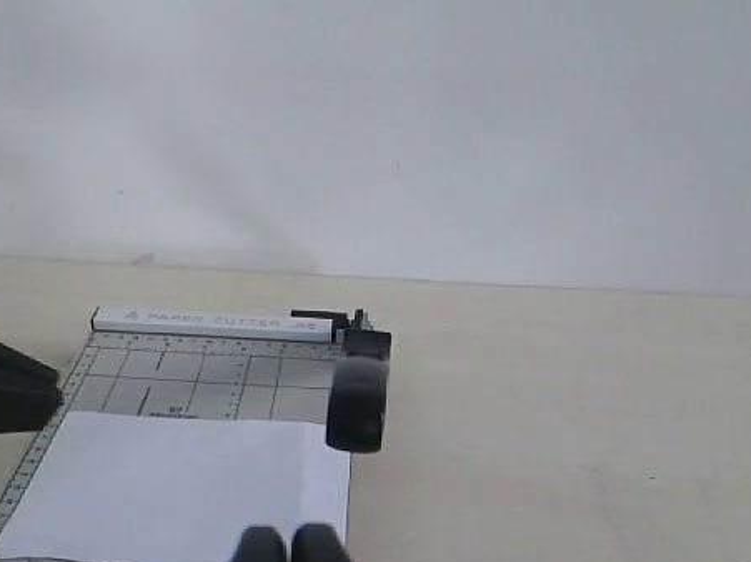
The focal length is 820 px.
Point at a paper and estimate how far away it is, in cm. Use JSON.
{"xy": [142, 494], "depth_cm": 43.7}
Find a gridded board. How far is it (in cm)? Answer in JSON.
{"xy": [127, 373], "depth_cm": 52.8}
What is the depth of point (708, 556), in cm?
44.9
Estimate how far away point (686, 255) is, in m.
0.648
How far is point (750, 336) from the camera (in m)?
0.619
